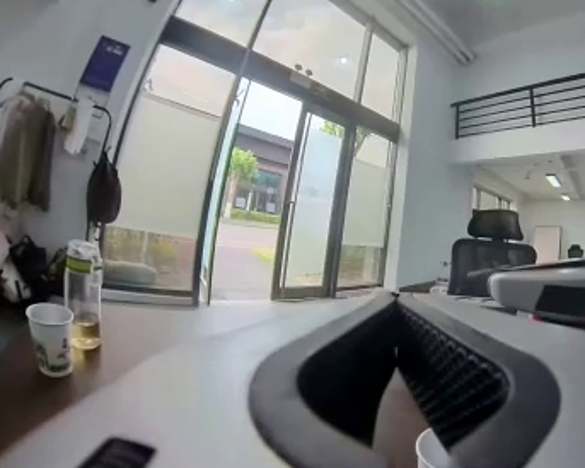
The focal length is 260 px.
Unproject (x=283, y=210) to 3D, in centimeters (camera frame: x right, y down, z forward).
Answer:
(-10.1, -25.9, 306.3)

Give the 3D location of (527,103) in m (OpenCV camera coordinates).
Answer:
(3.617, -1.934, 2.531)

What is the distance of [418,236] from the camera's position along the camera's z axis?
12.012ft

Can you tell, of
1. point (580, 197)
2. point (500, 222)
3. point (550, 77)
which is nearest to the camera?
point (500, 222)

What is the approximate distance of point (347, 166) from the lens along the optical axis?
3.285 meters

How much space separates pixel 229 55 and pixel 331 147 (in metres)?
1.655

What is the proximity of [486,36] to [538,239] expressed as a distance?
16.449ft

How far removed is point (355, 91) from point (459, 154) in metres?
2.186

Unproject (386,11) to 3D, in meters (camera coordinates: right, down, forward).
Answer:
(1.209, -3.421, 2.840)

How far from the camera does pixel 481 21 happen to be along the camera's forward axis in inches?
113.33

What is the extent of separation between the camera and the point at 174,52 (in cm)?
233.1

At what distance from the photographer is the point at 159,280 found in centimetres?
267.2

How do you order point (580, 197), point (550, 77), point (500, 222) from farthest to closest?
point (580, 197)
point (550, 77)
point (500, 222)

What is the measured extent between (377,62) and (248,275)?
11.847 feet

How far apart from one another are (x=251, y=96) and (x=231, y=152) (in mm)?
684

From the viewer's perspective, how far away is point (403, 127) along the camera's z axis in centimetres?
348.6

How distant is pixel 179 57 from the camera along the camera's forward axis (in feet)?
7.759

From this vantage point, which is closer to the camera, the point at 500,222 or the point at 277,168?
the point at 500,222

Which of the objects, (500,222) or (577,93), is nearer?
(500,222)

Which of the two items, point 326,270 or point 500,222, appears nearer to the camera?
point 500,222

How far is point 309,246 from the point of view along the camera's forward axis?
324.1 centimetres

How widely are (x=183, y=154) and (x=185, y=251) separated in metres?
0.940

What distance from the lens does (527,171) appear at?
334.6 centimetres
